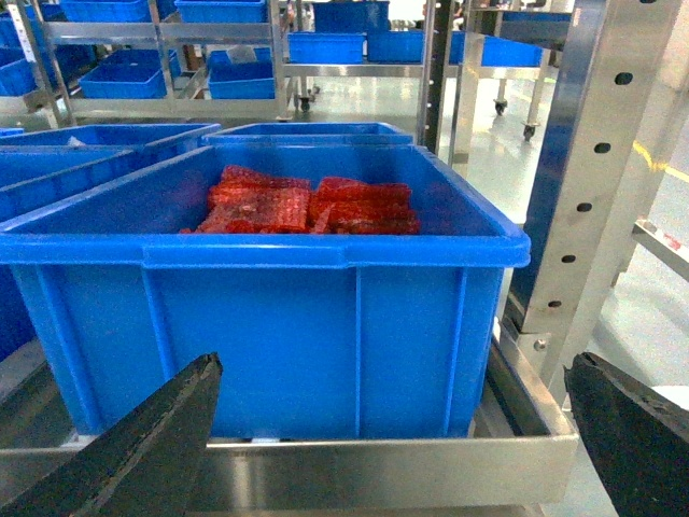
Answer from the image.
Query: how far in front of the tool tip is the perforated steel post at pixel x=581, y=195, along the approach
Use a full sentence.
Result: Counting only the direction the gripper points, the perforated steel post at pixel x=581, y=195 is ahead of the jaw tips by 25.1 cm.
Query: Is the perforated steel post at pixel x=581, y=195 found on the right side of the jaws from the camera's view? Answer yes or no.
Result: yes
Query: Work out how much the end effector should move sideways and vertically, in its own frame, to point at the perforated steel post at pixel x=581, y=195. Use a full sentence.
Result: The alignment correction needed for the perforated steel post at pixel x=581, y=195 in the end effector's frame is 16.9 cm right and 5.1 cm down.
